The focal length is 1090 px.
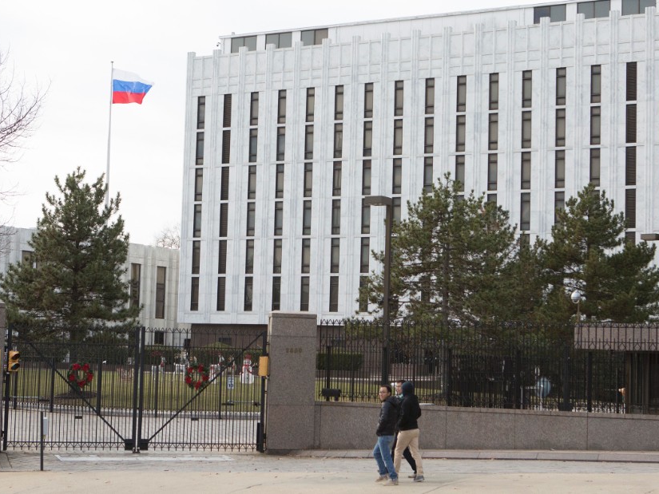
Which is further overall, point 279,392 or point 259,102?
point 259,102

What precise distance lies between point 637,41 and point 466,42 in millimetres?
10967

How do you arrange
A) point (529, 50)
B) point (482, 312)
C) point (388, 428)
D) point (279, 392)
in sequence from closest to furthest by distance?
point (388, 428), point (279, 392), point (482, 312), point (529, 50)

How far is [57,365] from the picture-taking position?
23.8 m

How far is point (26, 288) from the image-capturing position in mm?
43265

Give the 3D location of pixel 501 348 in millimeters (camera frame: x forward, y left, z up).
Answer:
(23140, -3631, -2145)

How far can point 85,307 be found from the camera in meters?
43.7

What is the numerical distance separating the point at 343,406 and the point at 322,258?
52.2 m

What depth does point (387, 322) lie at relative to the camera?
911 inches

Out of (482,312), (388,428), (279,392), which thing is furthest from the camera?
(482,312)

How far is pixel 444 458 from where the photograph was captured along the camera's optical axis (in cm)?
2176

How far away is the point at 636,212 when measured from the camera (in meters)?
66.7

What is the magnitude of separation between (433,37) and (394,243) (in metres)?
31.4

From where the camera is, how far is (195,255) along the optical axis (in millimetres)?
79899

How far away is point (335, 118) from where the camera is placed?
248 ft

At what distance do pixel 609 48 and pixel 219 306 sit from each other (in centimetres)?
3203

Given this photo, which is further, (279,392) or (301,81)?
(301,81)

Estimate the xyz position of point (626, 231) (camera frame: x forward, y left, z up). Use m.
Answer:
(66.20, -17.96, 0.92)

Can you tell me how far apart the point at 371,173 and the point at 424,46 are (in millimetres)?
9180

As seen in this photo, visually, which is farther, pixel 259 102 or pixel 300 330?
pixel 259 102

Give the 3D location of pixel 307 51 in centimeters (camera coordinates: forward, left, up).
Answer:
(7681, 152, 1374)

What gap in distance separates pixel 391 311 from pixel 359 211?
27.2 m

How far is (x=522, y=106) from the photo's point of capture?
7024 centimetres
